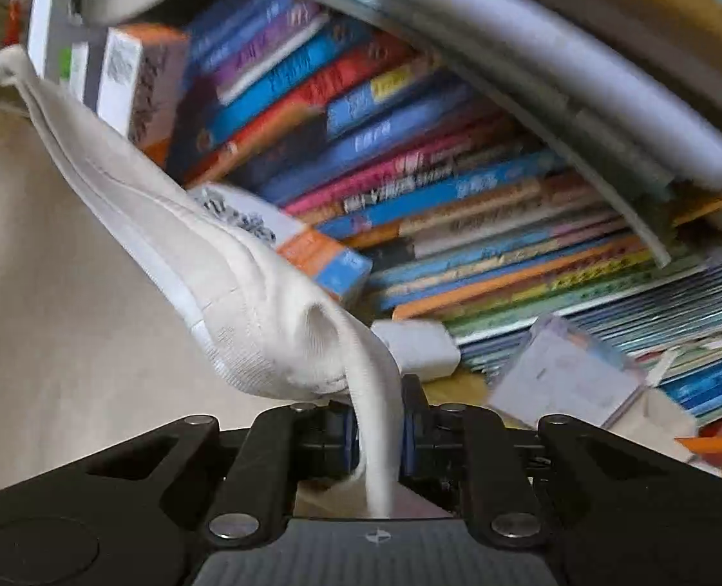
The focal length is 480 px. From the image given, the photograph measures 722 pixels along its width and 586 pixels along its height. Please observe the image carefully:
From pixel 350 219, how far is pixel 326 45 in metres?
0.123

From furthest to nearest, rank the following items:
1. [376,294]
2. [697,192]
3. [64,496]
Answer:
[376,294] > [697,192] > [64,496]

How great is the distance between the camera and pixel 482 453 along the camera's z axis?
0.255 ft

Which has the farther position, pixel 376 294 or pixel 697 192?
pixel 376 294

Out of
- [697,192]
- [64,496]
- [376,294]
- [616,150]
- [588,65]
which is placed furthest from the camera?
[376,294]

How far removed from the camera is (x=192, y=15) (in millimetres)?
333

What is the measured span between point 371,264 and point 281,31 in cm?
18.1

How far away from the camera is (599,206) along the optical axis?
267 millimetres

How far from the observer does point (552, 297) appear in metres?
0.295

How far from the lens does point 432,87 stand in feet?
0.899

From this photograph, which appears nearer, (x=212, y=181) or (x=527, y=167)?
(x=527, y=167)

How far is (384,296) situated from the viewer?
1.146 feet

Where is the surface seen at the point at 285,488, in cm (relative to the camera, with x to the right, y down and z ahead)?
(-1.2, 3.0, 6.9)

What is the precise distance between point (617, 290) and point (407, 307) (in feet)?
0.476

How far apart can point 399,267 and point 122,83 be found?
24.2 cm

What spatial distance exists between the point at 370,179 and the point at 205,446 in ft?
0.840

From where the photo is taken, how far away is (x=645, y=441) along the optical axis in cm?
26.2

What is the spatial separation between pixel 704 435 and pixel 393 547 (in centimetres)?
31.3

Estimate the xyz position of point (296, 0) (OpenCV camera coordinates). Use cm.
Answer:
(-4.6, -20.2, 28.9)

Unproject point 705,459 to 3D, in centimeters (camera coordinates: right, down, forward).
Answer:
(22.5, 11.3, 24.3)

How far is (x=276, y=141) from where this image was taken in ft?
1.110

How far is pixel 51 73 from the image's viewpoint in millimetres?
315

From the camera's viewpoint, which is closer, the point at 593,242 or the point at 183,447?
the point at 183,447
